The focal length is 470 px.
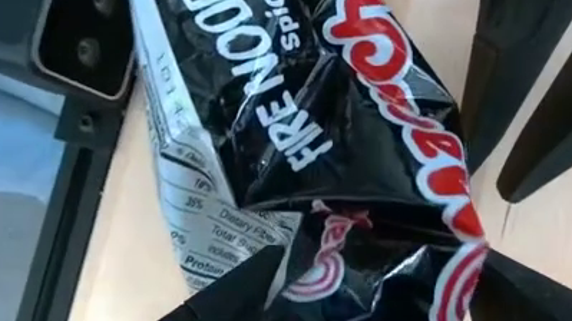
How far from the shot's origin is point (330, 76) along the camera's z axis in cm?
8.9

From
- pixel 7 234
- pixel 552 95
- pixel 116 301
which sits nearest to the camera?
pixel 552 95

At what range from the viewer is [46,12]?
14.2cm

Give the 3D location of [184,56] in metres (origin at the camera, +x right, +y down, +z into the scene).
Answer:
(-0.021, -0.021, 0.101)

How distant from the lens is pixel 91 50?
0.520 feet

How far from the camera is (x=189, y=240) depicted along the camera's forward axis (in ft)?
0.36

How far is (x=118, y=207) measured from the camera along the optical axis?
0.615 feet

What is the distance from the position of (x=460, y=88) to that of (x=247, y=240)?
0.11m

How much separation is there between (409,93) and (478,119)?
31 mm

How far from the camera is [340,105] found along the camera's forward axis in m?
0.09

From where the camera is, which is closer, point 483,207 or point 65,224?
point 483,207

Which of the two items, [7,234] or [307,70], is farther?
[7,234]

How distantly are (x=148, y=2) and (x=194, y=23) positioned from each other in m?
0.01

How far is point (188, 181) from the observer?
0.10 m

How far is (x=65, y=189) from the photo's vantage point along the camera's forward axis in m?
0.19

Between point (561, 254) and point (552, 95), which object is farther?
point (561, 254)

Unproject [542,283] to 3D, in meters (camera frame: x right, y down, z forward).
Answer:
(0.046, 0.022, 0.077)

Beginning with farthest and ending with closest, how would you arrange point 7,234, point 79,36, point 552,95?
point 7,234
point 79,36
point 552,95

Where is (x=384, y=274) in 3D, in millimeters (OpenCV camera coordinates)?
(16, 19, 74)

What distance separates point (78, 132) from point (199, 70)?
108 mm

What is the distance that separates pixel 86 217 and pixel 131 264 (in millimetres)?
25

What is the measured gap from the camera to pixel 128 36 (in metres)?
0.17
